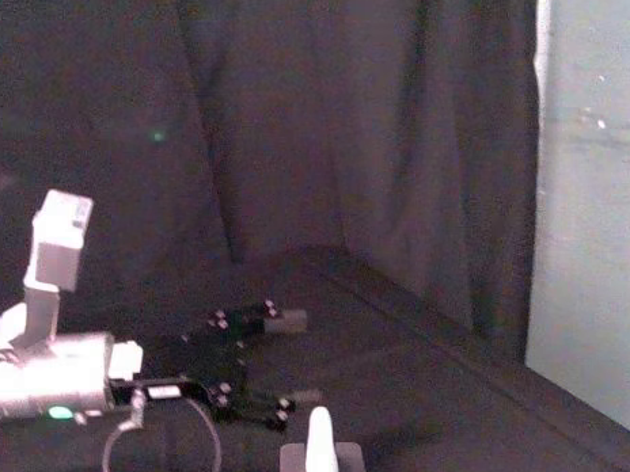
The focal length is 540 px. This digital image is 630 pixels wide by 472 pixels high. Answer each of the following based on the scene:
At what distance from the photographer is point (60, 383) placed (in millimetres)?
363

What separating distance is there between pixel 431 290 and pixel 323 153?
1.023ft

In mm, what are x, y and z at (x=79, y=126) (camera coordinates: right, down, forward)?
(-326, -151, 726)

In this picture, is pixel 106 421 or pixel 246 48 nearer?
pixel 106 421

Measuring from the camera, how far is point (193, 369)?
38.6 cm

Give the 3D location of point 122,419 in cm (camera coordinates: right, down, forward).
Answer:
(-19.3, 18.5, 51.9)

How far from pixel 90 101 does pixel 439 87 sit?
504mm

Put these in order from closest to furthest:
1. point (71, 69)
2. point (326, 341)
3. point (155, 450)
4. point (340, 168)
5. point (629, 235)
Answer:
point (155, 450) → point (326, 341) → point (71, 69) → point (629, 235) → point (340, 168)

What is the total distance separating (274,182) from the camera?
853mm

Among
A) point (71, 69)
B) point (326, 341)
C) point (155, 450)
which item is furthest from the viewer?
point (71, 69)

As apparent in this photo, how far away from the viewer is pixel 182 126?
2.544ft

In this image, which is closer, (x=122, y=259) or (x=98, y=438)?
(x=98, y=438)

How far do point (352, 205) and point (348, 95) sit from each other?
0.584 ft

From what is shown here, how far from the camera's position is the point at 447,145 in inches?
33.70

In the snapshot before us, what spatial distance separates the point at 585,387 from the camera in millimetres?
875

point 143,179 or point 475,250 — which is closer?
point 143,179

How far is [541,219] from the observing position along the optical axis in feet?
2.902

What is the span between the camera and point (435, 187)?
88.3 centimetres

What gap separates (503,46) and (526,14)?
50mm

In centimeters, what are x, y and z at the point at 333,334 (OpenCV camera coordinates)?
(2.2, 11.9, 64.4)

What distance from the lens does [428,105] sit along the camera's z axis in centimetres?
83.3

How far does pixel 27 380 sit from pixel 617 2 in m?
0.779

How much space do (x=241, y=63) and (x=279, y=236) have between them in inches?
11.04
